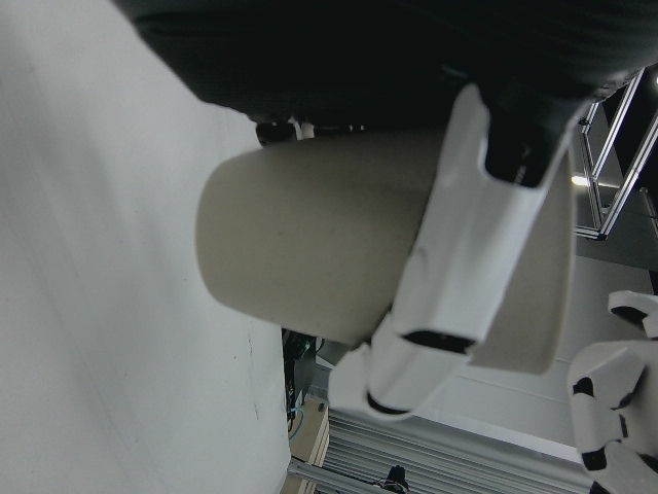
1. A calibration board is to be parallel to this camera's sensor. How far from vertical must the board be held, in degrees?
Roughly 13 degrees.
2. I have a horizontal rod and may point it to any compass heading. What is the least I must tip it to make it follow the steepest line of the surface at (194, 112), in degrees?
Roughly 0 degrees.
